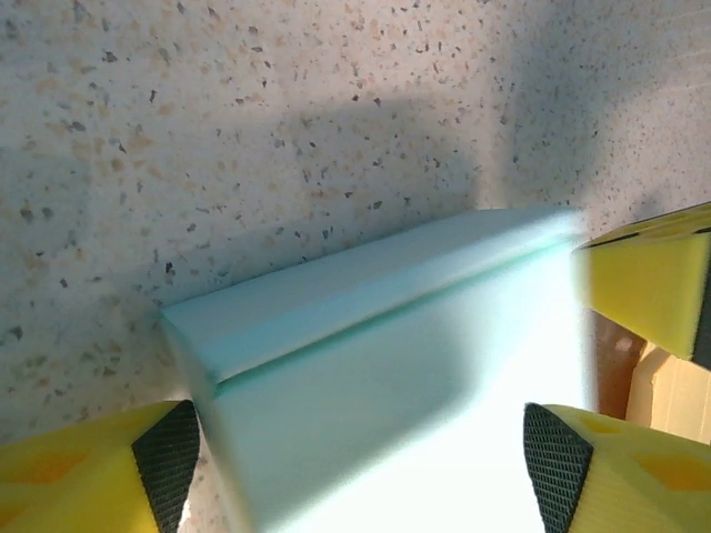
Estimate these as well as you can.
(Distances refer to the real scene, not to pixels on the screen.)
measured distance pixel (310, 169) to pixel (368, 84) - 3 cm
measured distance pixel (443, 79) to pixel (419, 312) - 10 cm
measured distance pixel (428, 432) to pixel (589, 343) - 19 cm
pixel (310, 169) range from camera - 12 cm
